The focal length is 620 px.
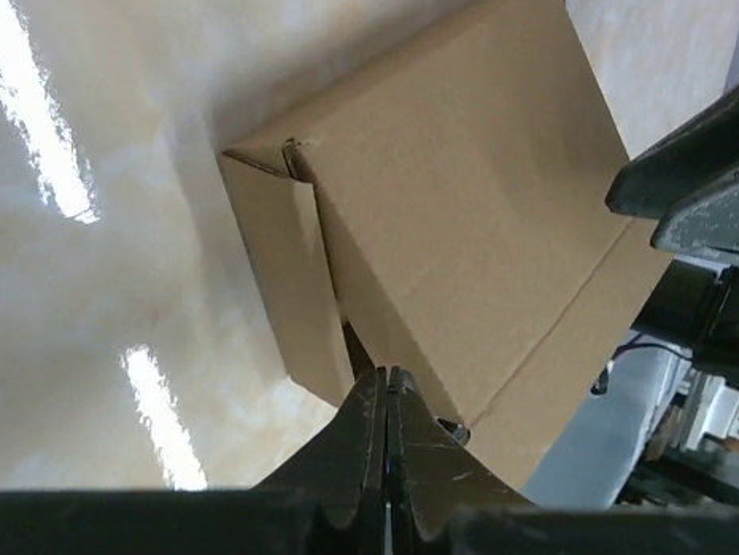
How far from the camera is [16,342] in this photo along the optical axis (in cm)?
12.5

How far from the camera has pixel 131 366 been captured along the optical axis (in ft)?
0.490

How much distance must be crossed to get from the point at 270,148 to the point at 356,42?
56 mm

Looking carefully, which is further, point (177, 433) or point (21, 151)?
point (177, 433)

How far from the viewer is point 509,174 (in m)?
0.176

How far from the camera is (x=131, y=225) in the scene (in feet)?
0.451

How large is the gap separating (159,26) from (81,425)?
90mm

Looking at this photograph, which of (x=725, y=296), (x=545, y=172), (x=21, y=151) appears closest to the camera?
(x=21, y=151)

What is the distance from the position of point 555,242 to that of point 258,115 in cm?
9.4

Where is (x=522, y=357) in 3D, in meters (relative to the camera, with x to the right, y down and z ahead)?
(0.043, 0.022, 0.172)

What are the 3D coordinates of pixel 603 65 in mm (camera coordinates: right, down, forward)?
(123, -111, 327)

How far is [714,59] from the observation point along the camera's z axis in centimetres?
52.1

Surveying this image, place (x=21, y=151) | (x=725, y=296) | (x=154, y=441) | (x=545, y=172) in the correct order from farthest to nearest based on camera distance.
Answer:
(x=725, y=296) > (x=545, y=172) > (x=154, y=441) > (x=21, y=151)

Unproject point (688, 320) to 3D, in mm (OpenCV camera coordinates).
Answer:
(227, 30, 432)

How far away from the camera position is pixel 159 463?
0.167 m

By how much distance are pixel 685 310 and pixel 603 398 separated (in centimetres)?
18.7

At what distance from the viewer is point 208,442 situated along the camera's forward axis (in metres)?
0.180

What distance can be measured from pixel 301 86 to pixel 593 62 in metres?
0.209

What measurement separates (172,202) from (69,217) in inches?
0.95

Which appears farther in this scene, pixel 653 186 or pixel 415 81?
pixel 653 186

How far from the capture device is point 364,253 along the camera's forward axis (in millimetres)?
142

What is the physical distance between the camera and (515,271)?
173mm
